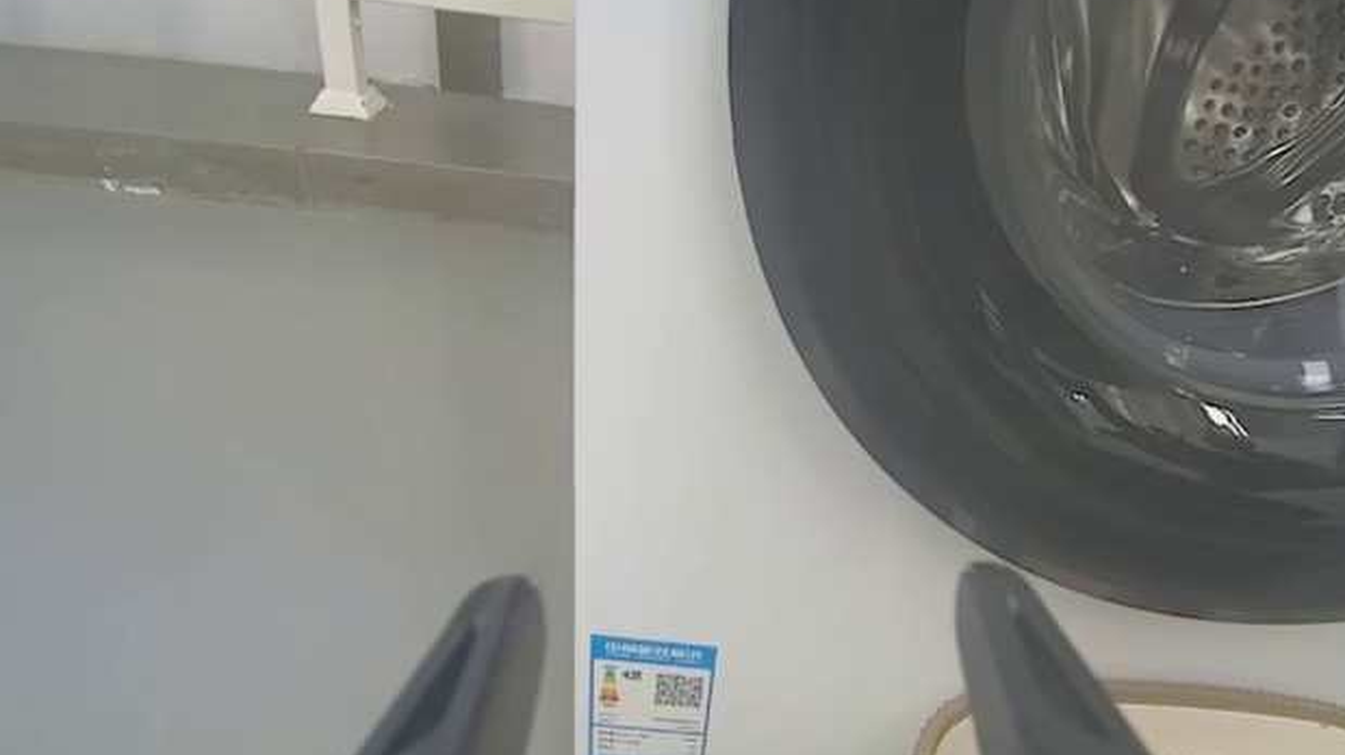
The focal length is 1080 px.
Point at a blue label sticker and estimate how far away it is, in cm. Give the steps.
Location: (651, 675)
Edge pixels: (590, 700), (711, 711)
Span in the image = sqrt((711 - 590)^2 + (711 - 700)^2) = 121 px
Physical span ≈ 6.2 cm
Depth = focal length * physical span / span in the image = 1080 * 6.2 / 121 = 55.3 cm
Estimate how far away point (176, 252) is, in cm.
103.1
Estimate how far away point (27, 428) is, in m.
0.79
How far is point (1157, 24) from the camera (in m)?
0.42
